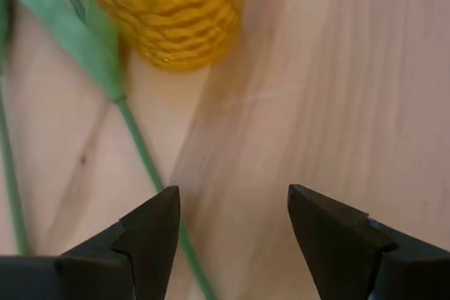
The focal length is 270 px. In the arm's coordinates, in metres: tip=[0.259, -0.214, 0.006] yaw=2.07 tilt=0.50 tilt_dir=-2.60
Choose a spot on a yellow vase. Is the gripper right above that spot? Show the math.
Yellow vase: pixel (176, 30)
Going straight down, the gripper lands at: (228, 198)
Error right in the picture ≈ -0.023 m
Error up in the picture ≈ 0.067 m
Picture right, in the arm's axes = (cos(yaw), sin(yaw)) = (cos(2.07), sin(2.07)) = (-0.479, 0.878)
Picture up, in the arm's axes = (-sin(yaw), cos(yaw)) = (-0.878, -0.479)
Move = error right × picture right + error up × picture up = -0.023 × (-0.479, 0.878) + 0.067 × (-0.878, -0.479) = (-0.048, -0.052) m
Target = tip + move = (0.259, -0.214) + (-0.048, -0.052) = (0.211, -0.266) m
Distance to move = √((-0.048)² + (-0.052)²) = 0.071 m
Lined up (within 0.02 m)? 0.071 ≥ 0.02, so no
